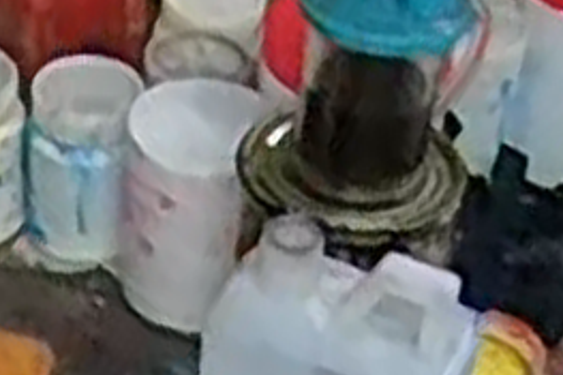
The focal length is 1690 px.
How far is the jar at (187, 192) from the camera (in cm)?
89.4
